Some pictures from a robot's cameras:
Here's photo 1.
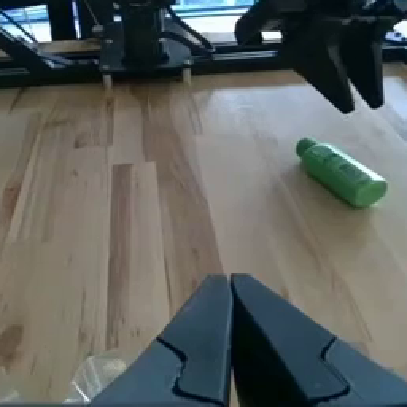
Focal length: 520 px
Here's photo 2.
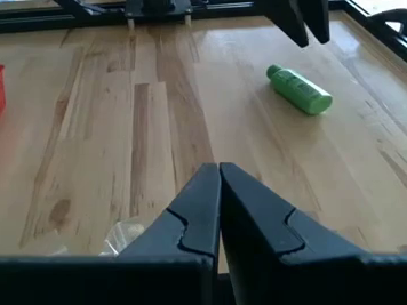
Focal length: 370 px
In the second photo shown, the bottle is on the right.
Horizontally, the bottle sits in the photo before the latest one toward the right.
